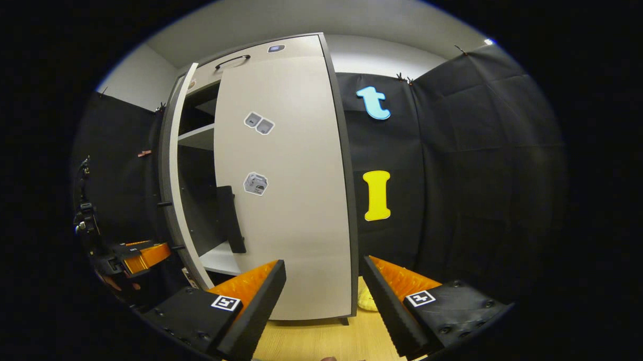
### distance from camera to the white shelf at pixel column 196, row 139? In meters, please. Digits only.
0.413

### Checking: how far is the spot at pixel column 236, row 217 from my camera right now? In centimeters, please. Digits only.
26.8

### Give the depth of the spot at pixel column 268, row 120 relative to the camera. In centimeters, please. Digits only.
30.0

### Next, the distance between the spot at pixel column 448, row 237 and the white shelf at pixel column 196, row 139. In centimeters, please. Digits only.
130.5

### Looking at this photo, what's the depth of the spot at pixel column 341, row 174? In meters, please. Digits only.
0.307

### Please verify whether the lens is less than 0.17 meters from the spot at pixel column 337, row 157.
No.

